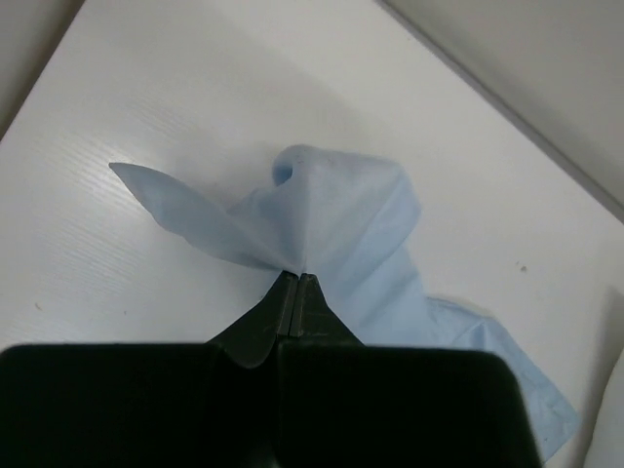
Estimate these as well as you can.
The picture puts the surface at (123, 47) at a depth of 32.6cm.
From the lens, the surface at (550, 222) is about 51.6cm away.
A string stretched from the surface at (68, 147) to the surface at (543, 383) would measure 64.6cm.
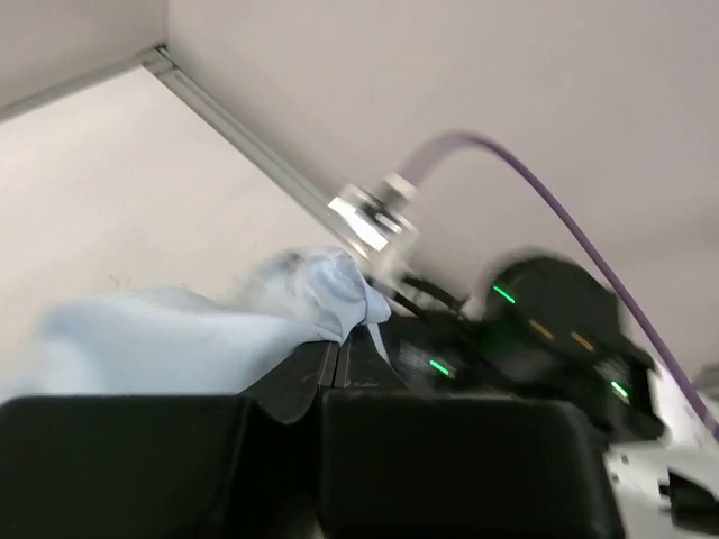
The picture puts the surface at (37, 56) at a depth of 62.0cm.
From the lens, the surface at (309, 184) is about 77.3cm away.
A string stretched from the surface at (309, 184) to the surface at (37, 56) would measure 42.8cm.
